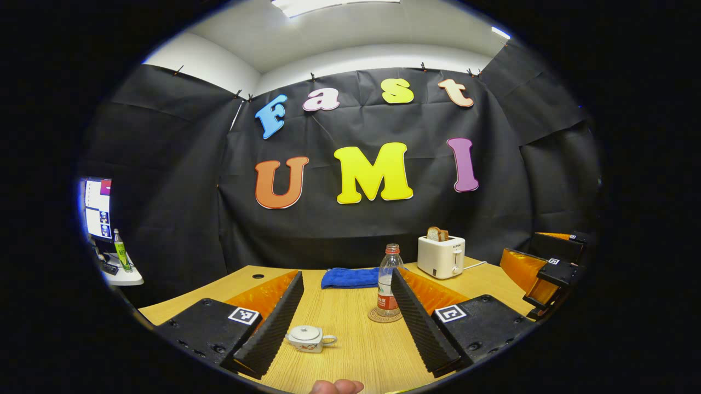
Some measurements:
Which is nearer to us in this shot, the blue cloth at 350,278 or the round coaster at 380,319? the round coaster
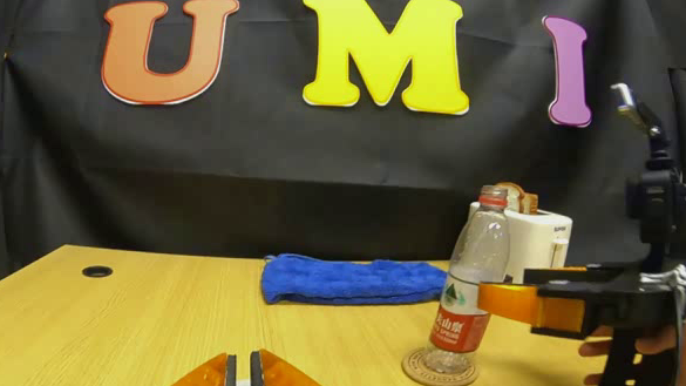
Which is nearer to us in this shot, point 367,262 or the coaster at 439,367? the coaster at 439,367
